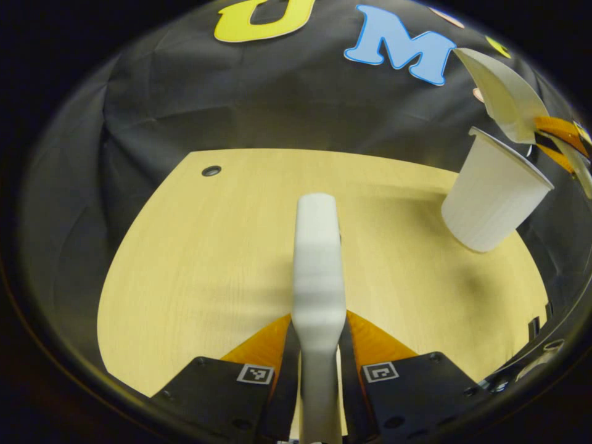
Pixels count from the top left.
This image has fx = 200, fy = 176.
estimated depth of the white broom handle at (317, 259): 12.9 centimeters.
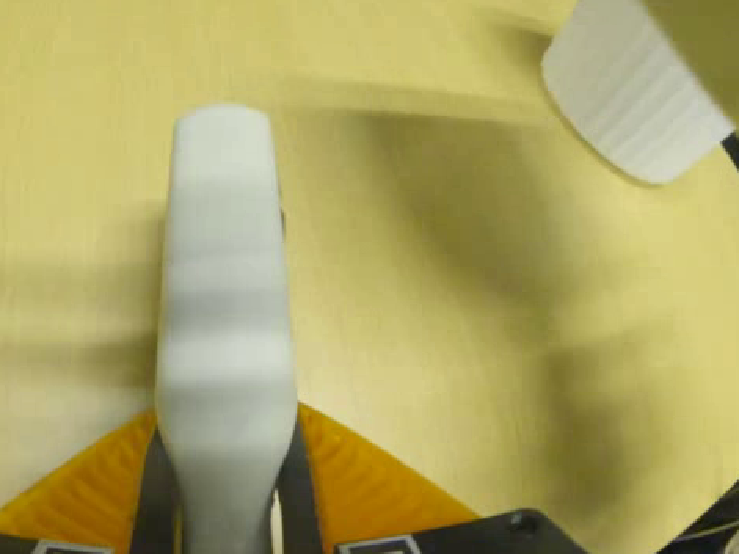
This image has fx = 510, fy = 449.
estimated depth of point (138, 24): 28.3 centimeters.
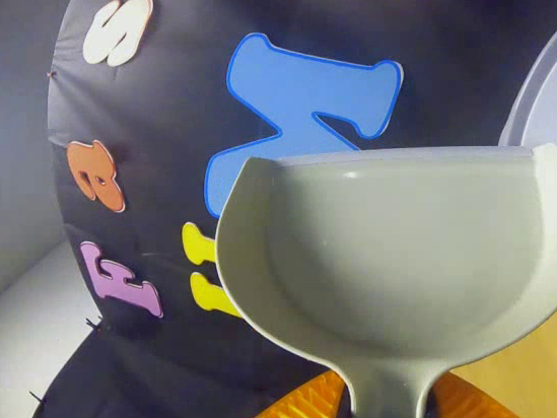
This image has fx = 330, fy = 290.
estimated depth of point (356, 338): 14.4 centimeters.
